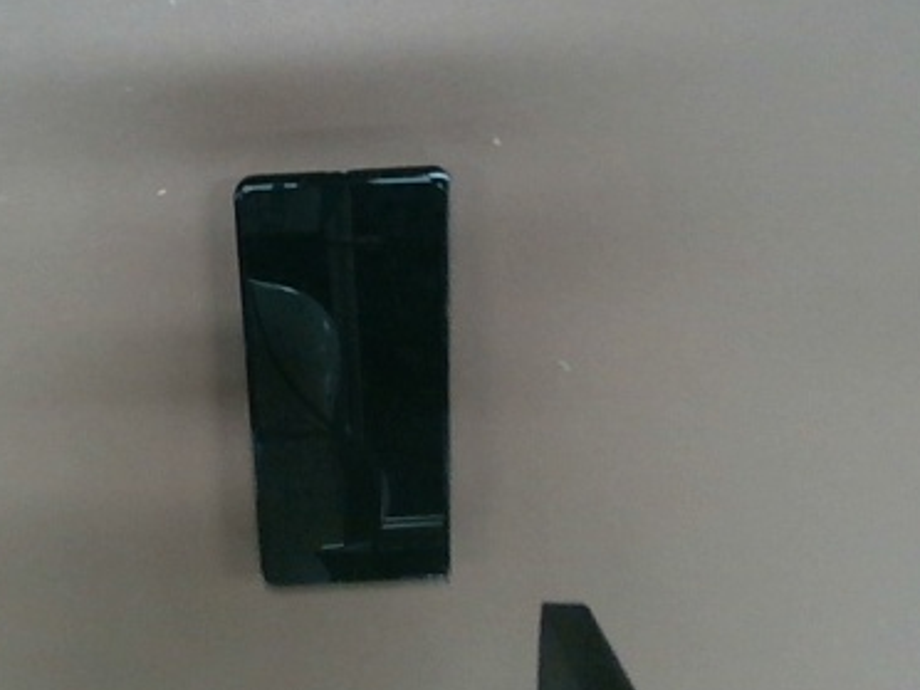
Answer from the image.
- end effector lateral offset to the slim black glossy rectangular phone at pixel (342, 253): Right 1.6 cm.
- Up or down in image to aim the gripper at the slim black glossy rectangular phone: Up.
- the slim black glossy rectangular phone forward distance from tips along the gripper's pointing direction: 16.4 cm.
